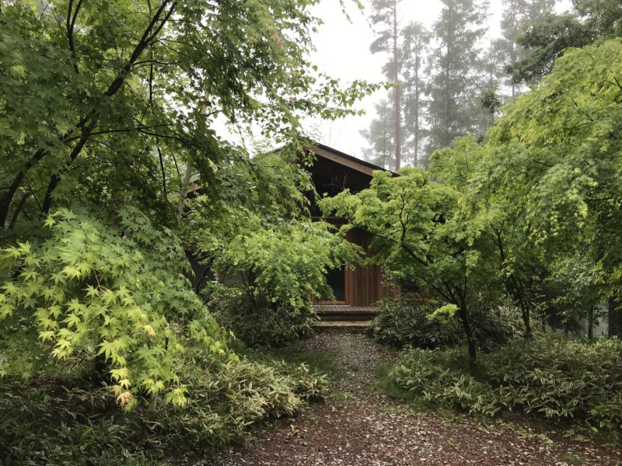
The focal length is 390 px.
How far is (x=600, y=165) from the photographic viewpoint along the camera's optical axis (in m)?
4.05

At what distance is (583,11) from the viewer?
11.4 meters

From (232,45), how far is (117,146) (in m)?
1.74

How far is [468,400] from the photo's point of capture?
6.25m

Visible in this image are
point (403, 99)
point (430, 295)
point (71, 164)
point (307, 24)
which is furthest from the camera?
point (403, 99)

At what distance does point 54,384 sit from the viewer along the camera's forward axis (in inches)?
226

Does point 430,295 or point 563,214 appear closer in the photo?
point 563,214

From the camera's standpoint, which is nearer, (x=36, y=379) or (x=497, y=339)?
(x=36, y=379)

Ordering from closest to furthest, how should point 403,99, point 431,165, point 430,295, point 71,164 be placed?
point 71,164
point 431,165
point 430,295
point 403,99

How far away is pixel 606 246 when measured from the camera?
4.99 meters

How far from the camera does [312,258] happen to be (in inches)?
292

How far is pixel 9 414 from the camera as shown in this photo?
14.7ft

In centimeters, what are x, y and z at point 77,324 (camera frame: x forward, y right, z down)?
(212, -128, 50)

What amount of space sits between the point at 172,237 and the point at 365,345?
7.11 m

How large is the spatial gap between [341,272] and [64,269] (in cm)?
1148

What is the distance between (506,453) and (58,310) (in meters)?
5.43

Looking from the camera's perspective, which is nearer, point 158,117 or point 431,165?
point 158,117

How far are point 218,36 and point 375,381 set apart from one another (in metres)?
6.28

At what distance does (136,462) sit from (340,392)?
11.8 ft

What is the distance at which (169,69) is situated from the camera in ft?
14.3

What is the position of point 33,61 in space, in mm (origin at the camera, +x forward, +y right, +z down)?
(2656, -1902, -1173)

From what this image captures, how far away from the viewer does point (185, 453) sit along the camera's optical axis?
466cm

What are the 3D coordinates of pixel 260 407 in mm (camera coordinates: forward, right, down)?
(5531, -726, 2488)
